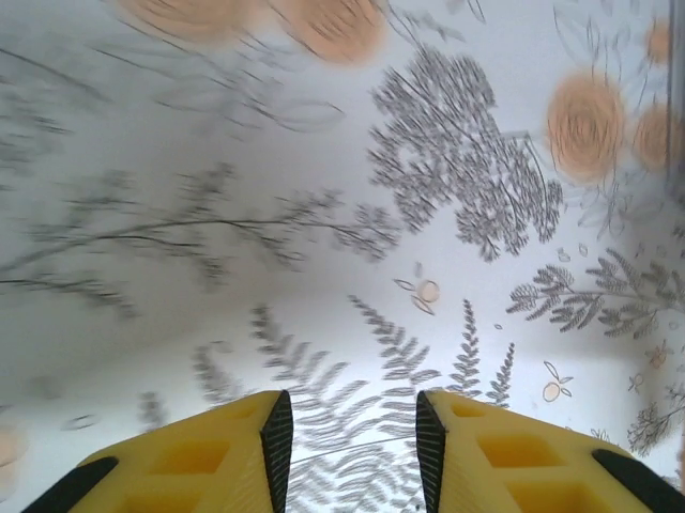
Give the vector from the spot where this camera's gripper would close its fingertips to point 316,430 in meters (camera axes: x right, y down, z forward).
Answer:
(-0.011, 0.020, 0.037)

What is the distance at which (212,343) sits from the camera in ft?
0.38

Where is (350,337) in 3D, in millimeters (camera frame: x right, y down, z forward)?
(1, 25, 132)

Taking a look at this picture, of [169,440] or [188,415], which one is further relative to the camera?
[188,415]

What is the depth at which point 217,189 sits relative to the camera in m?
0.11

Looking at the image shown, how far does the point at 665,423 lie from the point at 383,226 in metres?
0.18

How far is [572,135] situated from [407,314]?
9.5cm

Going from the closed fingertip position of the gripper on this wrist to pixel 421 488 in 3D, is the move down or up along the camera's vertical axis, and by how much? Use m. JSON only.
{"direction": "down", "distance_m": 0.048}

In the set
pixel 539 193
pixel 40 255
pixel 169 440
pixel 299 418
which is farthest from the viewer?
pixel 539 193

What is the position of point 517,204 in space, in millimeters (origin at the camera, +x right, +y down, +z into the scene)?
(62, -19, 151)

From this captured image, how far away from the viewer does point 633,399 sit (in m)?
0.18

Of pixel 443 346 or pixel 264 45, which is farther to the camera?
pixel 443 346

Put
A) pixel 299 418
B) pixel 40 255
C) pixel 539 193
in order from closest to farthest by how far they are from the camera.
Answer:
pixel 40 255 → pixel 299 418 → pixel 539 193

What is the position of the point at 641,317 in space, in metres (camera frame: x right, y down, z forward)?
(0.130, 0.027, 0.182)

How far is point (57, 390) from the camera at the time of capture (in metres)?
0.10

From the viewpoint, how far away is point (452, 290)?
14.4 centimetres

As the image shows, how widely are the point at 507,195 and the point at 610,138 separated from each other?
56mm

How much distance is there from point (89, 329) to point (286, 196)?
2.44 inches

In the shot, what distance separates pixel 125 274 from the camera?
0.351ft

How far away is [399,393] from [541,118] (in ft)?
0.36

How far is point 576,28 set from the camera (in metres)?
0.15

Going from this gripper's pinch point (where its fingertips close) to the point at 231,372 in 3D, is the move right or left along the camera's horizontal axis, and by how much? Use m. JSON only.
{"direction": "left", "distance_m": 0.035}

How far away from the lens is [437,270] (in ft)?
0.46

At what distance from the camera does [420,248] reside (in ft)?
0.45

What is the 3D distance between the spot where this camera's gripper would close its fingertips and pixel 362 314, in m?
0.04
